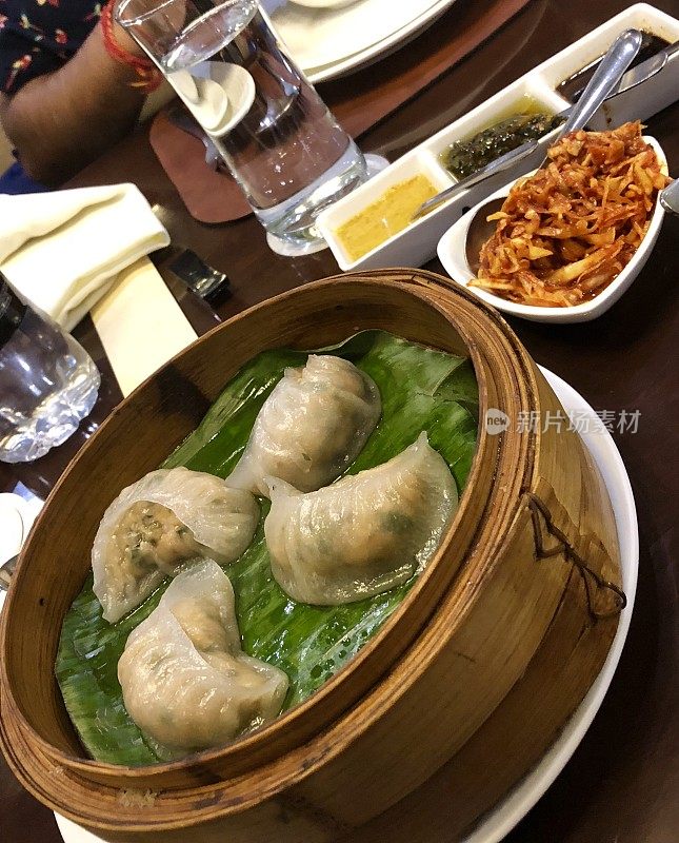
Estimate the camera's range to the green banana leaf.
34.1 cm

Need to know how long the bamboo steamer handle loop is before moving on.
4.2 cm

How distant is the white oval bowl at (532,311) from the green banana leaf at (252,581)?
13.5 cm

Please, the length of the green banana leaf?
17.4 cm

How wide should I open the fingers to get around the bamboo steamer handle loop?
1.6 cm

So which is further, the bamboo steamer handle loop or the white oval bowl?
the white oval bowl

